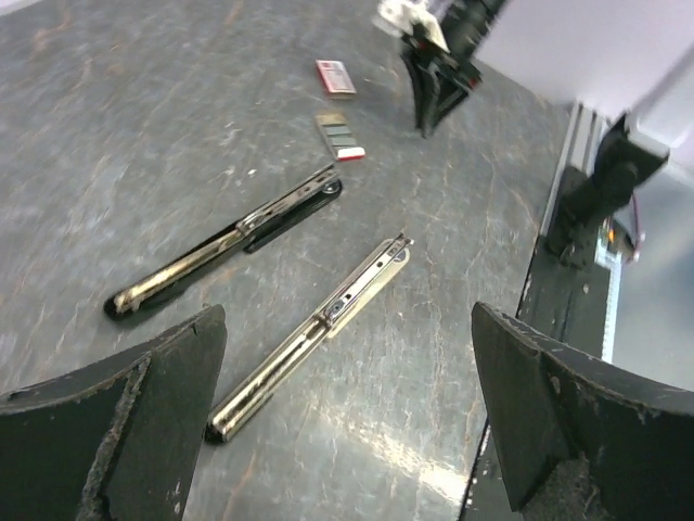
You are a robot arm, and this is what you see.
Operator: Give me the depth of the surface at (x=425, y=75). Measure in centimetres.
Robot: 48.8
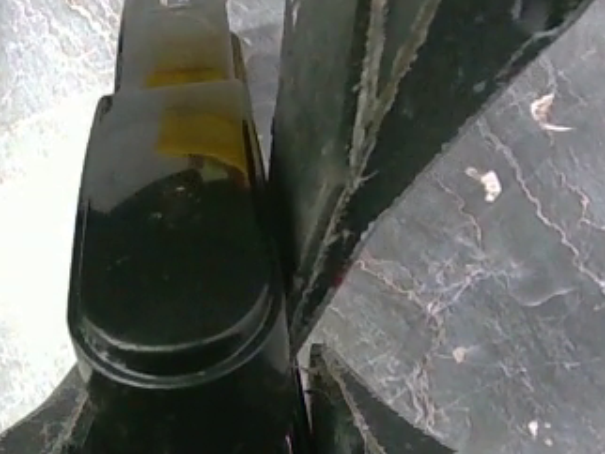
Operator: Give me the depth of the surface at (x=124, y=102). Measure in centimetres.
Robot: 11.9
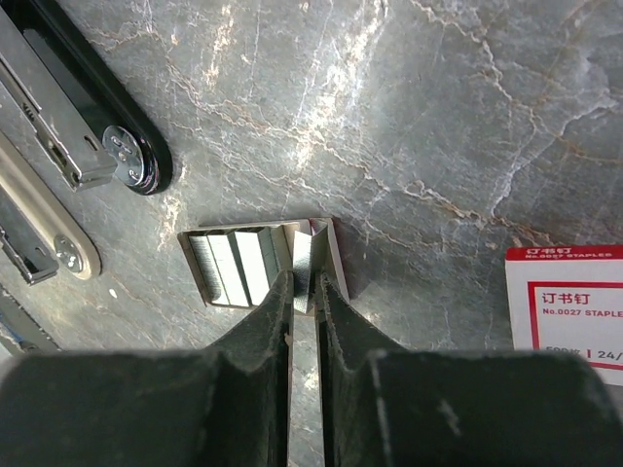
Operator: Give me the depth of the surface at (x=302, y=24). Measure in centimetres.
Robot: 11.9
